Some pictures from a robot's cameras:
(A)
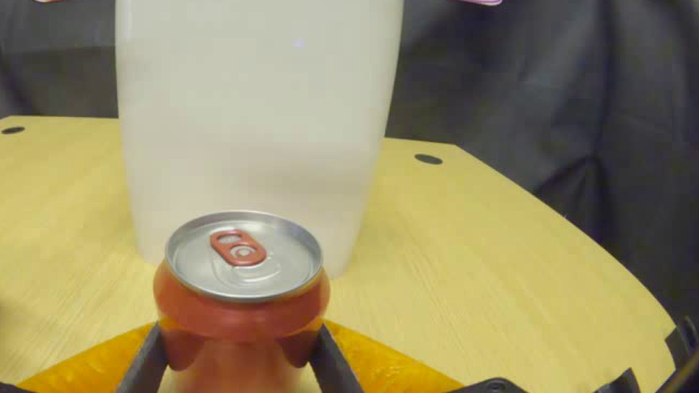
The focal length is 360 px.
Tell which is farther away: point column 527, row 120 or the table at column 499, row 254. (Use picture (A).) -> Point column 527, row 120.
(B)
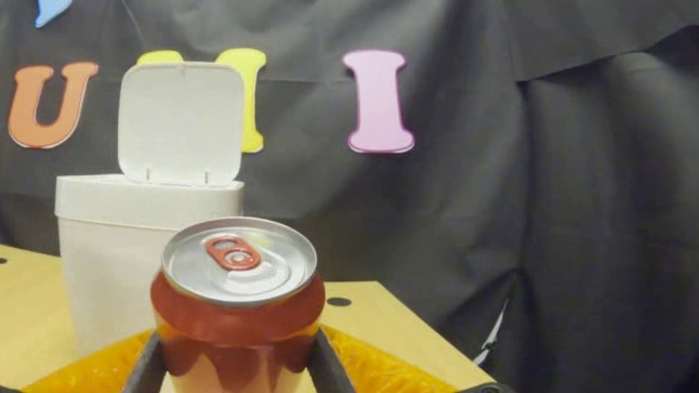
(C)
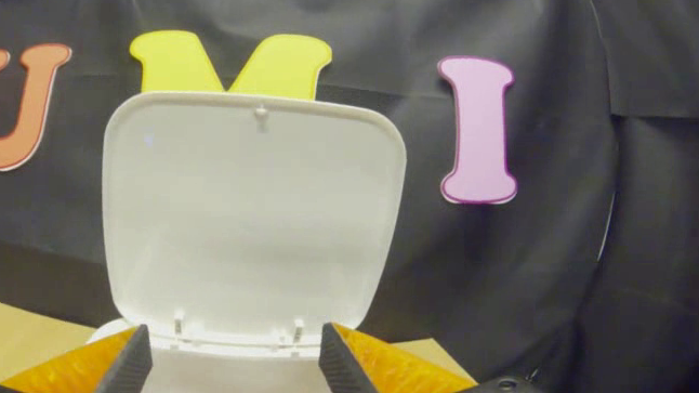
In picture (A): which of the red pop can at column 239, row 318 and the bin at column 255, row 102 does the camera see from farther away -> The bin.
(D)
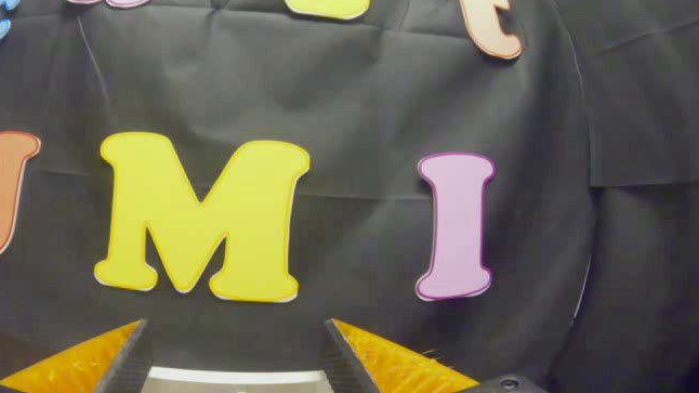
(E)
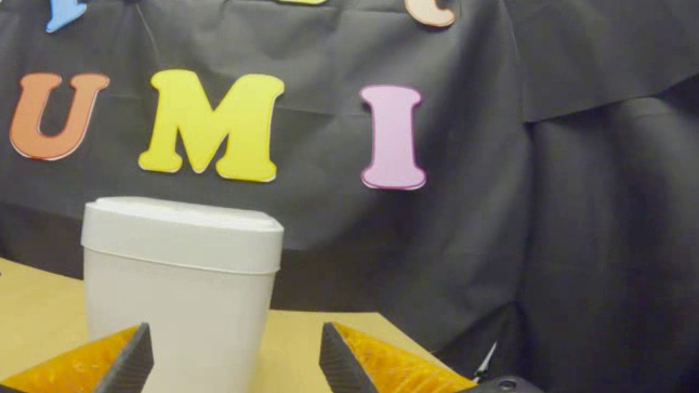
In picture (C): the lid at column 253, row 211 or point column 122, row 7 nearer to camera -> The lid at column 253, row 211.
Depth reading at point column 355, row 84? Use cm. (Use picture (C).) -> Around 56.2cm.
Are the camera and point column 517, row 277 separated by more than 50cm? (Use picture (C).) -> Yes.
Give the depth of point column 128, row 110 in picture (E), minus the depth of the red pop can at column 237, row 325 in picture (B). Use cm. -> 62.9cm.
